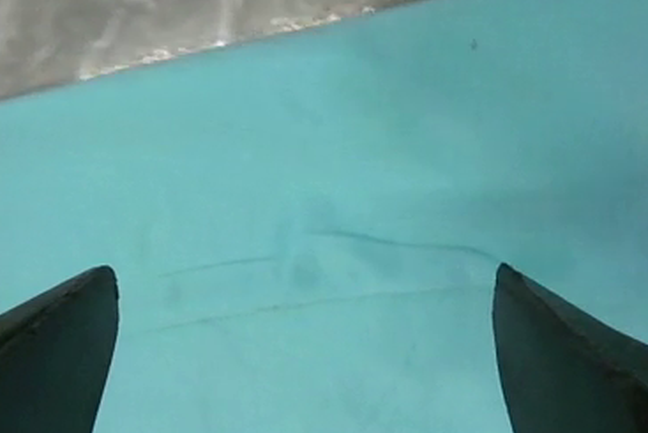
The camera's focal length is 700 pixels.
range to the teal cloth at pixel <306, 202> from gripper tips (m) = 0.106
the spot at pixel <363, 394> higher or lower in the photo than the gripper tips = lower
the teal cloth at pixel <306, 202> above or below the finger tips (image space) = above
